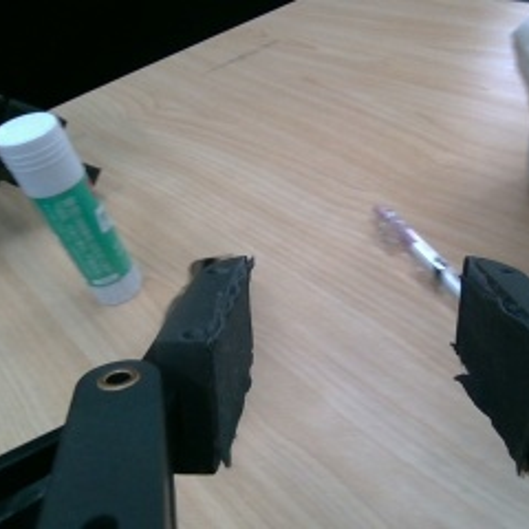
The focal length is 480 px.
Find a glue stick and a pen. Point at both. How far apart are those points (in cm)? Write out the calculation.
Glue stick: pixel (29, 139), depth ≈ 18.2 cm
Pen: pixel (397, 228), depth ≈ 25.1 cm
Difference in the image plane ≈ 15.5 cm
Depth difference = 25.1 − 18.2 = 6.9 cm
Distance = √(difference in the image plane² + depth difference²) = √(15.5² + 6.9²) = 17.0 cm
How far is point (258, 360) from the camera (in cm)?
21.3
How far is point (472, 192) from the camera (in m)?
0.278
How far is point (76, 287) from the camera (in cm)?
26.0
